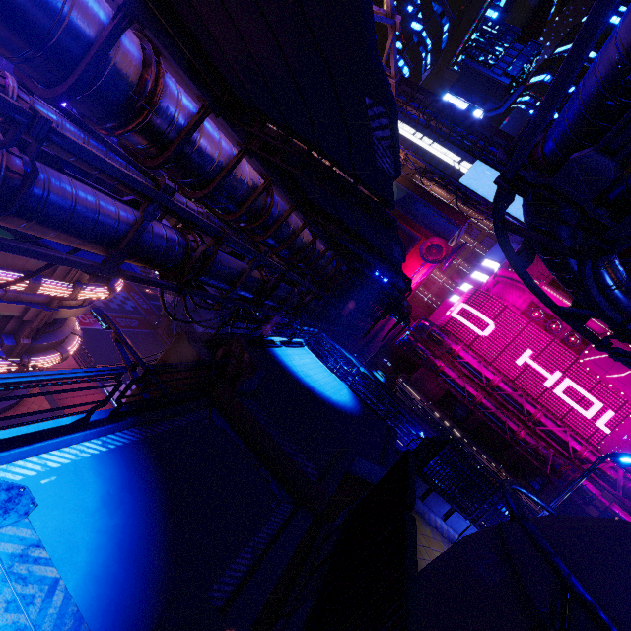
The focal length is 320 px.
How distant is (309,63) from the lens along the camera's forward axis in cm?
357

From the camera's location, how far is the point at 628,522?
4359 millimetres

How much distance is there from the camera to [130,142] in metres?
6.47

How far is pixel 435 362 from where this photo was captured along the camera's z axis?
1407 inches

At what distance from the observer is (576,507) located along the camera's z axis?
111ft

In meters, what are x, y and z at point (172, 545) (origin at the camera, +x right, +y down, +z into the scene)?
(-2.14, 3.43, 4.71)

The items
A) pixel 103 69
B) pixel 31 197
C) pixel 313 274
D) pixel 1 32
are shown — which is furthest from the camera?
pixel 313 274

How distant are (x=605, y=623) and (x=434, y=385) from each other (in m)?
38.8

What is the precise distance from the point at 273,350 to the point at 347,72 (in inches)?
444

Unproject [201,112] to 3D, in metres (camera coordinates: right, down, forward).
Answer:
(-2.36, -4.21, 6.55)

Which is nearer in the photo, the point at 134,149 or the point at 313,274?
the point at 134,149

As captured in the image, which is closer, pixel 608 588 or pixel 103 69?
pixel 608 588

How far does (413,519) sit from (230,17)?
671 cm

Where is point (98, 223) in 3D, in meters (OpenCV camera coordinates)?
(-4.68, -1.99, 6.80)

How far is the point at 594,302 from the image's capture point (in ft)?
27.0

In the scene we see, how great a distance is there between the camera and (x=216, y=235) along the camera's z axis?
945 centimetres

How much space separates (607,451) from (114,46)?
150ft

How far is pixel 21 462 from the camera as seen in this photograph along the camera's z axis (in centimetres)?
423

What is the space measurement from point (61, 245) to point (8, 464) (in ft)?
26.6

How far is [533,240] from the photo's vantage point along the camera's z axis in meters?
7.90

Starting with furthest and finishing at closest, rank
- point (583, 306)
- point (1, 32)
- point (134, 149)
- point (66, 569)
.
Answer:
point (583, 306) → point (134, 149) → point (1, 32) → point (66, 569)

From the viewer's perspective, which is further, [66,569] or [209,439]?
[209,439]

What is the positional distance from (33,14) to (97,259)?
789 cm
